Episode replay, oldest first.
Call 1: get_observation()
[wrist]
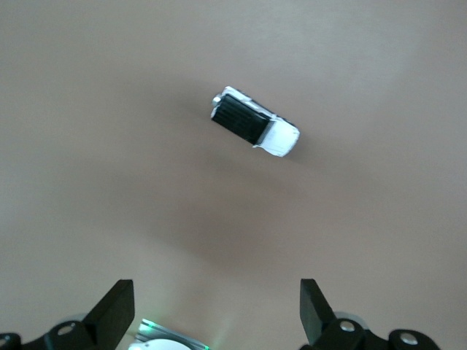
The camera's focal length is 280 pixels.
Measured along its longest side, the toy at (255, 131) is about 13.0 cm.
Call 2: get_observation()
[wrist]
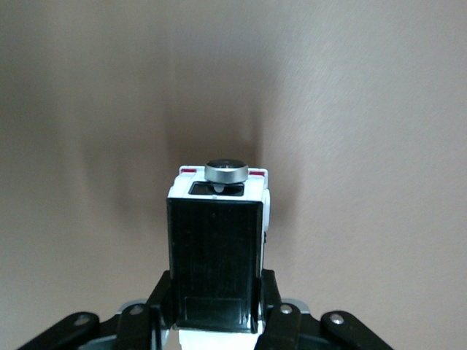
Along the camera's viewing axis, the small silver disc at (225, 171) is 12.6 cm out.
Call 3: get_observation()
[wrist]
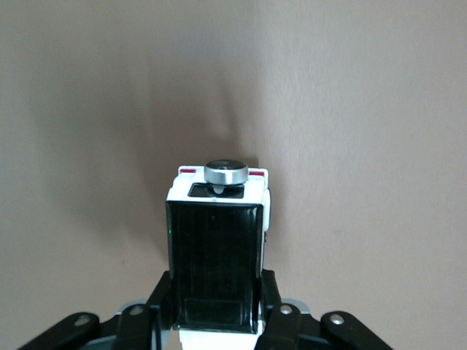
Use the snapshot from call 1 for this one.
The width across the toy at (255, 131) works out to 5.1 cm.
